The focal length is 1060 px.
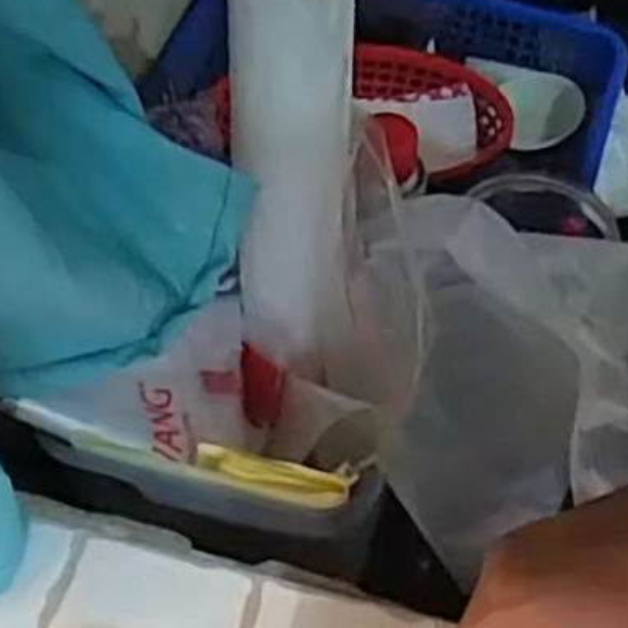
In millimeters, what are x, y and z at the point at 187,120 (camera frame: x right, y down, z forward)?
(-77, -117, 643)

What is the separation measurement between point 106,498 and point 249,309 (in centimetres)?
14.4

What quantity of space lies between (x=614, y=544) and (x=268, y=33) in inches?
11.65

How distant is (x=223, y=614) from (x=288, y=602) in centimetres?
2.7

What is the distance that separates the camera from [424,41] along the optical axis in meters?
0.835

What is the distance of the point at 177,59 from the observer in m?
0.880

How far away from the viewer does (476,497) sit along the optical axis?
48.3 cm

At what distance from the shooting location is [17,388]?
0.475 meters

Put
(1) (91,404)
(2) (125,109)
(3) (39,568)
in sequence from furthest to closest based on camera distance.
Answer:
(1) (91,404) → (3) (39,568) → (2) (125,109)

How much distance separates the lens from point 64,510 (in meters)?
0.479

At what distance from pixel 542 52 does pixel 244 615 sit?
20.44 inches

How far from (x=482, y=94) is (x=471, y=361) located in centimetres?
30.8

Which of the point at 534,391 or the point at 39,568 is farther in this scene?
the point at 534,391

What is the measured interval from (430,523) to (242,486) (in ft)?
0.286

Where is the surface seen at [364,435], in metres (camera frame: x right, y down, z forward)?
(0.024, 0.057, 0.500)

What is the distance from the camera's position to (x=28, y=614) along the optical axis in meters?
0.451

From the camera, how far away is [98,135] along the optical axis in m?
0.421

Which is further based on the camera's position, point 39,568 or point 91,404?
point 91,404

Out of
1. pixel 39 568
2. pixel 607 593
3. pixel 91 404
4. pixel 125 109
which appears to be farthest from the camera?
pixel 91 404

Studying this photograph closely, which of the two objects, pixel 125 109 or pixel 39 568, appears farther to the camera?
pixel 39 568

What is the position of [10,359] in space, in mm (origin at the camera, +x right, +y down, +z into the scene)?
(-132, 20, 467)

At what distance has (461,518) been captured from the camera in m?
0.482

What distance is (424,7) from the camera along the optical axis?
814 millimetres
